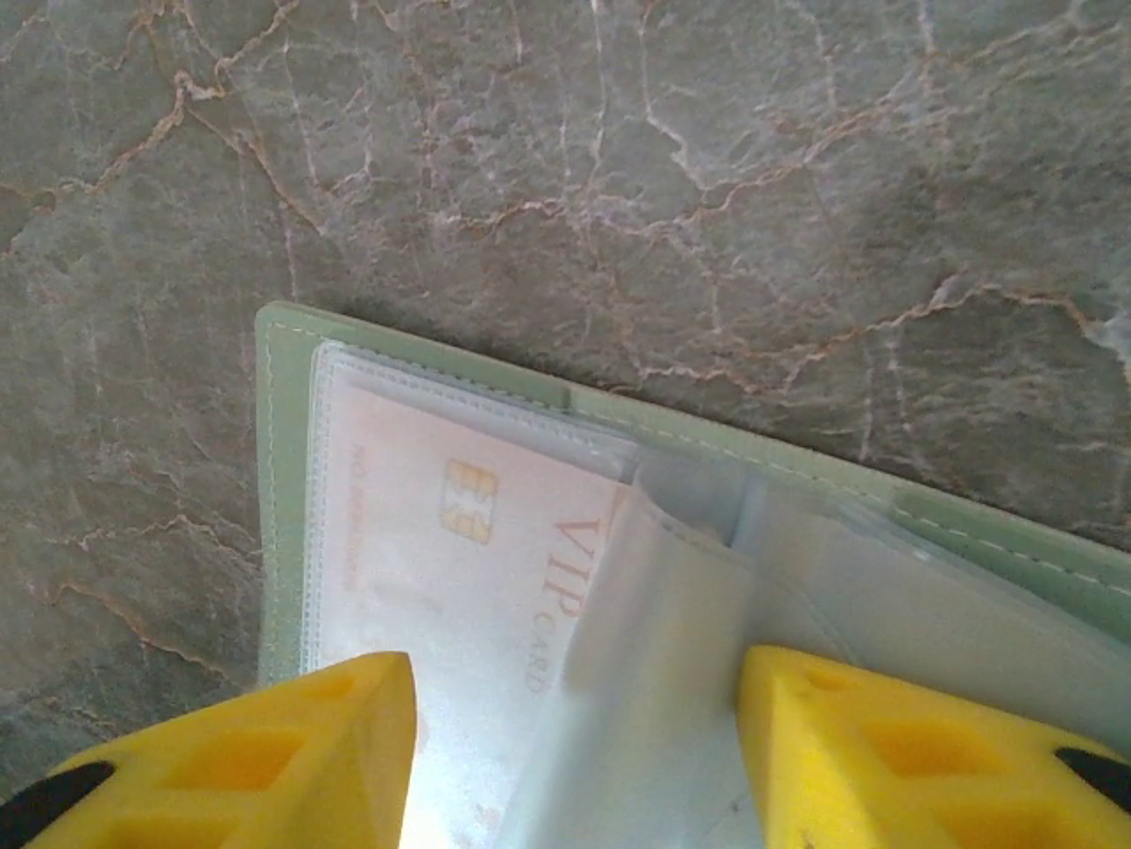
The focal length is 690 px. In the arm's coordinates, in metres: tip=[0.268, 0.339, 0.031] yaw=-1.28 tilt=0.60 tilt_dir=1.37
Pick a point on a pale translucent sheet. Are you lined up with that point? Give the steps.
Pale translucent sheet: pixel (663, 639)
Going straight down, the gripper lands at: (589, 665)
Gap right in the image ≈ 0.011 m
Gap up in the image ≈ 0.006 m
Image right, in the arm's axes = (cos(yaw), sin(yaw)) = (cos(-1.28), sin(-1.28)) = (0.287, -0.958)
Image up, in the arm's axes = (-sin(yaw), cos(yaw)) = (0.958, 0.287)
Move = gap right × image right + gap up × image up = 0.011 × (0.287, -0.958) + 0.006 × (0.958, 0.287) = (0.009, -0.009) m
Target = tip + move = (0.268, 0.339) + (0.009, -0.009) = (0.277, 0.330) m
Distance to move = √(0.009² + (-0.009)²) = 0.013 m
Lined up (within 0.02 m)? 0.013 < 0.02, so yes
